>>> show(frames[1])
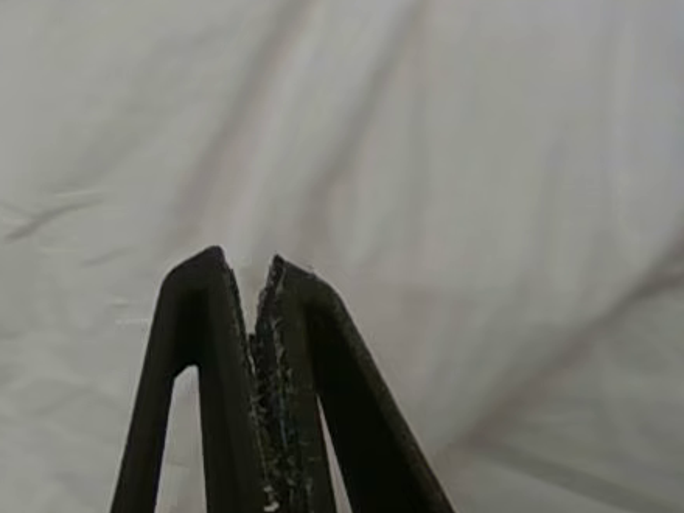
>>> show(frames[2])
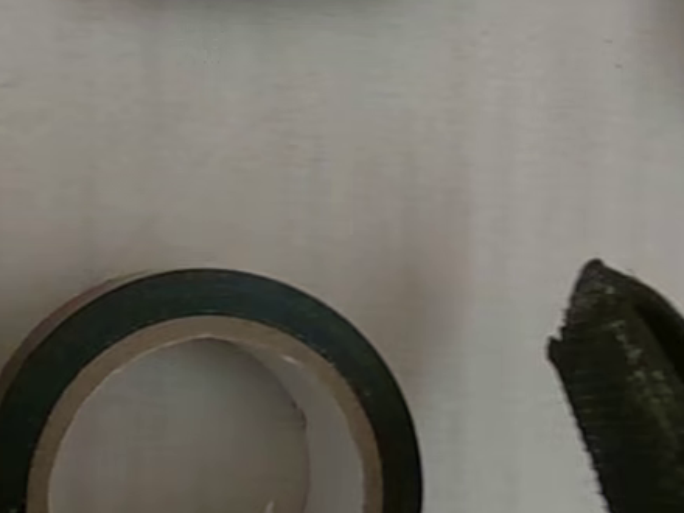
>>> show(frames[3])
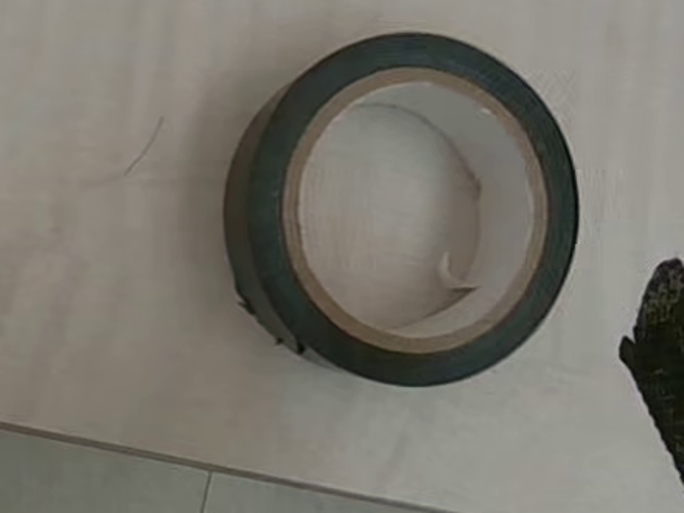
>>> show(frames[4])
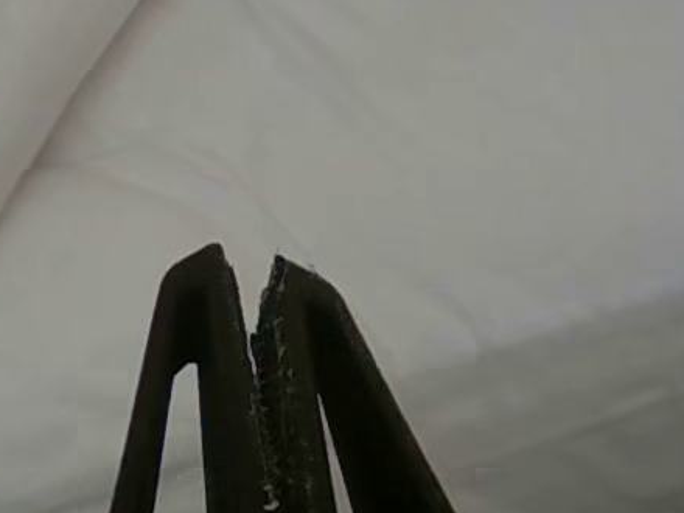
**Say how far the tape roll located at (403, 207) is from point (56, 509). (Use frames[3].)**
Around 59.0cm

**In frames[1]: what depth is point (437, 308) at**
Around 33.0cm

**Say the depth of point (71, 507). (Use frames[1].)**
Around 26.2cm

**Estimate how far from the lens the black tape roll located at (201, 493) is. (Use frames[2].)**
Around 13.8cm

